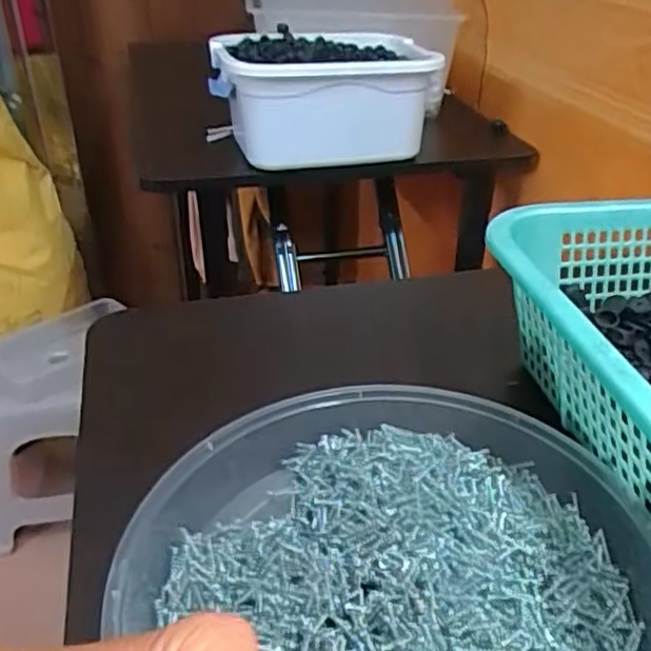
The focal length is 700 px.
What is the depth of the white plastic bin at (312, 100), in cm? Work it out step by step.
Edges: (208, 89), (443, 86)
Actual size ≈ 30.1 cm
Apparent size = √((443 − 208)² + (89 − 86)²) = 235 px
Distance = focal length × actual size ÷ apparent size = 700 × 30.1 ÷ 235 = 89.7 cm
